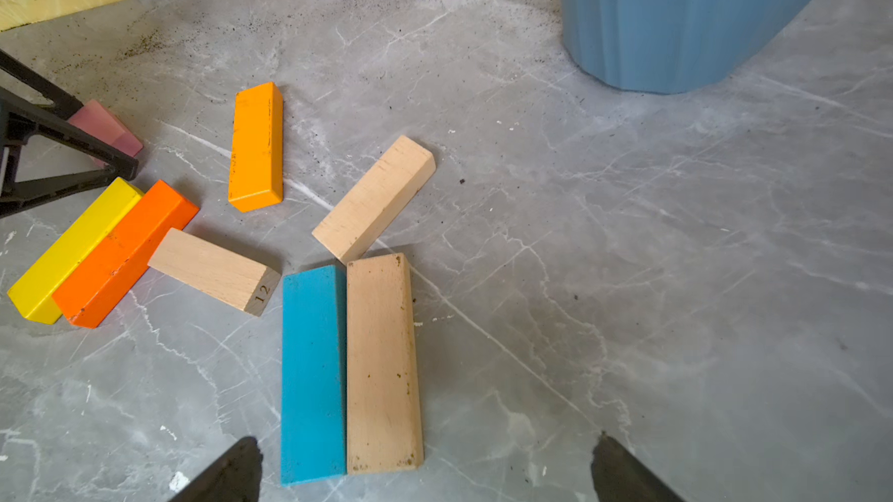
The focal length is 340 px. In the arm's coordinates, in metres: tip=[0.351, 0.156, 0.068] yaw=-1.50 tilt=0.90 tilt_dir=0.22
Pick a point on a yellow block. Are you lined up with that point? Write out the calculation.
Yellow block: pixel (69, 250)
Going straight down, the gripper lands at: (446, 446)
Offset right in the image: about -0.232 m
Offset up in the image: about 0.100 m
Image right, in the arm's axes = (cos(yaw), sin(yaw)) = (cos(-1.50), sin(-1.50)) = (0.071, -0.997)
Image up, in the arm's axes = (-sin(yaw), cos(yaw)) = (0.997, 0.071)
Move = offset right * image right + offset up * image up = -0.232 * (0.071, -0.997) + 0.100 * (0.997, 0.071) = (0.083, 0.238) m
Target = tip + move = (0.351, 0.156) + (0.083, 0.238) = (0.434, 0.394) m
Distance to move = sqrt(0.083^2 + 0.238^2) = 0.252 m
Lined up (within 0.02 m)? 0.252 >= 0.02, so no
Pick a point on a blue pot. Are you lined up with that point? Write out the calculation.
Blue pot: pixel (666, 21)
Going straight down, the gripper lands at: (446, 446)
Offset right in the image: about 0.109 m
Offset up in the image: about 0.160 m
Image right, in the arm's axes = (cos(yaw), sin(yaw)) = (cos(-1.50), sin(-1.50)) = (0.071, -0.997)
Image up, in the arm's axes = (-sin(yaw), cos(yaw)) = (0.997, 0.071)
Move = offset right * image right + offset up * image up = 0.109 * (0.071, -0.997) + 0.160 * (0.997, 0.071) = (0.167, -0.097) m
Target = tip + move = (0.351, 0.156) + (0.167, -0.097) = (0.518, 0.059) m
Distance to move = sqrt(0.167^2 + (-0.097)^2) = 0.193 m
Lined up (within 0.02 m)? 0.193 >= 0.02, so no
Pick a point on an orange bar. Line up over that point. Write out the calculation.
Orange bar: pixel (113, 267)
Going straight down, the gripper lands at: (446, 446)
Offset right in the image: about -0.195 m
Offset up in the image: about 0.087 m
Image right, in the arm's axes = (cos(yaw), sin(yaw)) = (cos(-1.50), sin(-1.50)) = (0.071, -0.997)
Image up, in the arm's axes = (-sin(yaw), cos(yaw)) = (0.997, 0.071)
Move = offset right * image right + offset up * image up = -0.195 * (0.071, -0.997) + 0.087 * (0.997, 0.071) = (0.073, 0.201) m
Target = tip + move = (0.351, 0.156) + (0.073, 0.201) = (0.424, 0.357) m
Distance to move = sqrt(0.073^2 + 0.201^2) = 0.214 m
Already lined up (within 0.02 m)? 0.214 >= 0.02, so no
